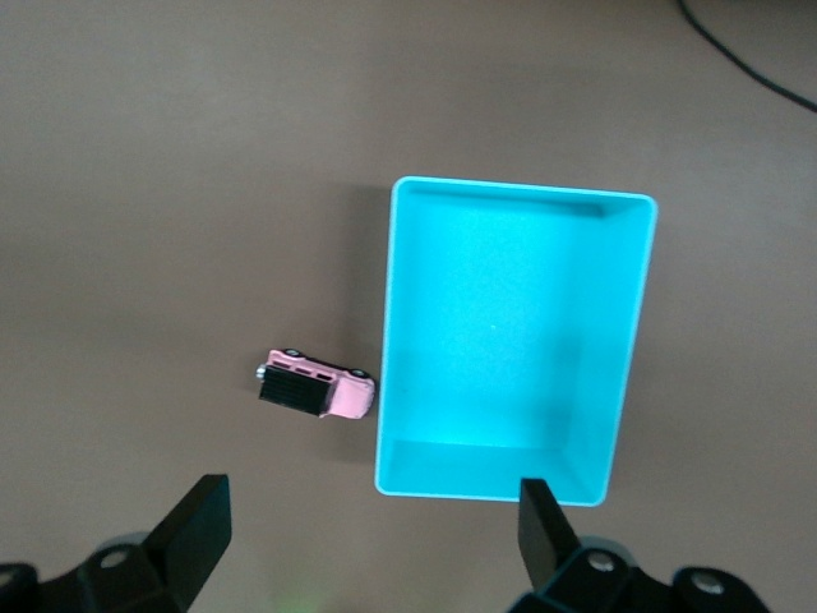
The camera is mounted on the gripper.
Q1. From the image, estimate how long the pink jeep toy at x=304, y=383 really is. Roughly is fine. Write numbers in words.
A1. Thirteen centimetres.

Q2. Before I do anything, I need to know how wide the pink jeep toy at x=304, y=383 is. Roughly is fine. Write numbers in words.
A2. Six centimetres.

